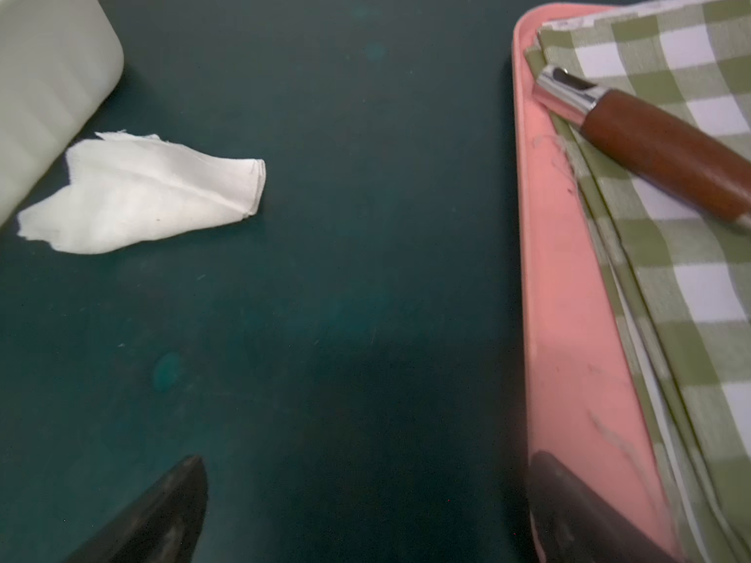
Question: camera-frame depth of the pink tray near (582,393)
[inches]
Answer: 5.4 inches

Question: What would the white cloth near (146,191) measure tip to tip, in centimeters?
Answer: 10.7 centimeters

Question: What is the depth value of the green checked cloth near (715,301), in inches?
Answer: 5.9 inches

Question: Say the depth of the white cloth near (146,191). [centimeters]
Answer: 16.4 centimeters

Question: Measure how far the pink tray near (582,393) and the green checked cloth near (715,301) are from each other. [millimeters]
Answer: 79 millimeters

